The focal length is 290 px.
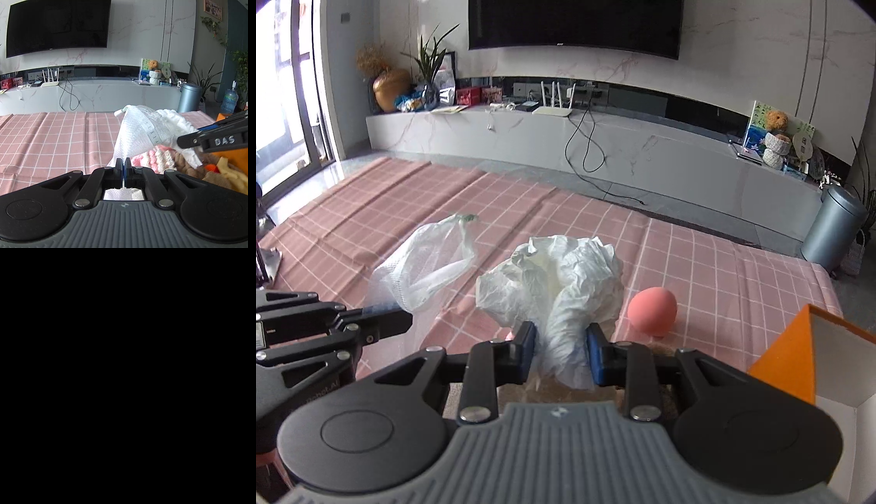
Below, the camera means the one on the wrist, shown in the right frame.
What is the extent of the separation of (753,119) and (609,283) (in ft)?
5.123

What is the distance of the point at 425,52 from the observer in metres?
1.441

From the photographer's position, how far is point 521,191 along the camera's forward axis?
532 millimetres

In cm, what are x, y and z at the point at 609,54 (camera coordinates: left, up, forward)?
(-25.0, 110.2, 125.8)

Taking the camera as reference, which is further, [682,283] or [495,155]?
[495,155]

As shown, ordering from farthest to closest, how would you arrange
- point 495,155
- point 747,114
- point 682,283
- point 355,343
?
point 495,155 > point 747,114 > point 682,283 > point 355,343

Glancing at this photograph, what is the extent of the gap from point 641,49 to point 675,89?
0.934 ft

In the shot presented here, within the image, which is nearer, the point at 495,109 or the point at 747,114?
the point at 747,114

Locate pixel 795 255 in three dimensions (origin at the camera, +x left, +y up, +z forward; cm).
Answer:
(-115.8, 2.7, 110.5)

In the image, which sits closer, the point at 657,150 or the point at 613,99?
the point at 657,150

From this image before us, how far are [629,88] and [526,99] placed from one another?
2.082 ft

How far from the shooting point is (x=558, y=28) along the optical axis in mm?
1157

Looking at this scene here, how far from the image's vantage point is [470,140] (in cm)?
163.3

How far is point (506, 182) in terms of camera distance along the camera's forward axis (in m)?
0.558

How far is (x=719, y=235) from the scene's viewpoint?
119.9cm

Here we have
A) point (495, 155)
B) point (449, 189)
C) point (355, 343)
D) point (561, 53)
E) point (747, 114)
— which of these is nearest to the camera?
point (355, 343)

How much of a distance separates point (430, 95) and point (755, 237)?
85.15 inches

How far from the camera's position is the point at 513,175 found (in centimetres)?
153.4

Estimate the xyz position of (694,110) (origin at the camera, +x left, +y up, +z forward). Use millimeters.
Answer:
(-702, 801, 1283)

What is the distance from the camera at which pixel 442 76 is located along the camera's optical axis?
5.337 ft

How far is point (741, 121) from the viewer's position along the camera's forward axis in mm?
1196

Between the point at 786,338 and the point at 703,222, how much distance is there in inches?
47.56

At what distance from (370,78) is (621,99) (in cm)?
197.9
